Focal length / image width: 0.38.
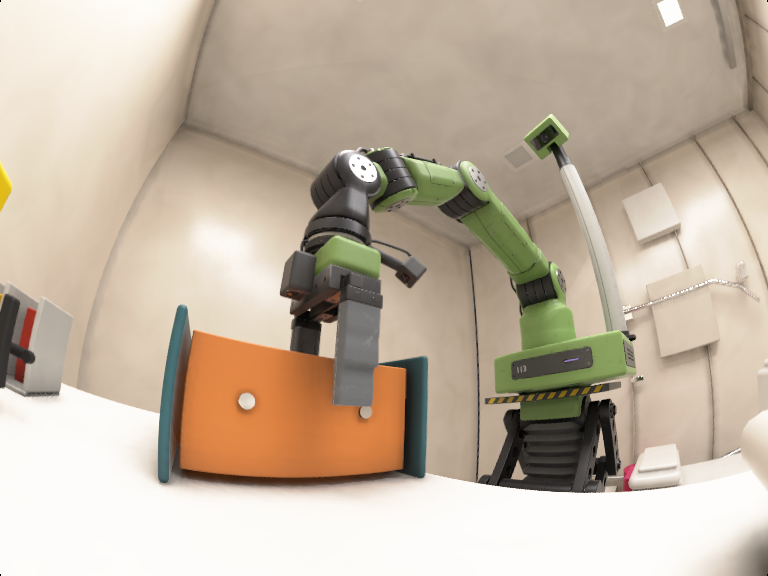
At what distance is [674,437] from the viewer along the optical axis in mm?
1063

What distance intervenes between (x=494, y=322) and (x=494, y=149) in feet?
5.44

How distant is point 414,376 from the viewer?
10.57 inches

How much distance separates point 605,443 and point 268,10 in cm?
224.1

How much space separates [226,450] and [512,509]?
0.19 m

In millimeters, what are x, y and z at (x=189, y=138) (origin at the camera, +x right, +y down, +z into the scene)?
(-1508, -1159, 1672)

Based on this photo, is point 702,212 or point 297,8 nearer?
point 297,8

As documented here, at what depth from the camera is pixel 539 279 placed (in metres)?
0.58

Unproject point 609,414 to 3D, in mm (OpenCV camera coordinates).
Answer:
(439, 246, 403)

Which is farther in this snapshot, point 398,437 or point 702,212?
point 702,212

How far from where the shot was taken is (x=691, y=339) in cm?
111.2

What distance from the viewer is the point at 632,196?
1.66 meters

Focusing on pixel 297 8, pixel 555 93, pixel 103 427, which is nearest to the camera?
pixel 103 427

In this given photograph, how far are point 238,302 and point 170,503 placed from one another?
1753 millimetres

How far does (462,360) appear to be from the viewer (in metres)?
2.73

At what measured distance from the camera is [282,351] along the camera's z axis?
0.677 ft

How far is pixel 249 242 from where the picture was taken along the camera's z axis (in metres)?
1.80

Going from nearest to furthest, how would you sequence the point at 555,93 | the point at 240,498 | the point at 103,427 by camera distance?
the point at 240,498
the point at 103,427
the point at 555,93

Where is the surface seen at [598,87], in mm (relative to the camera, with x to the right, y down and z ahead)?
(1448, -1354, 1225)

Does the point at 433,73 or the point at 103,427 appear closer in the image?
the point at 103,427

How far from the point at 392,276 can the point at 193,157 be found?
6.281 feet

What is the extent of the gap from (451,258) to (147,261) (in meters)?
2.81

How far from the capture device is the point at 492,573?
0.07m
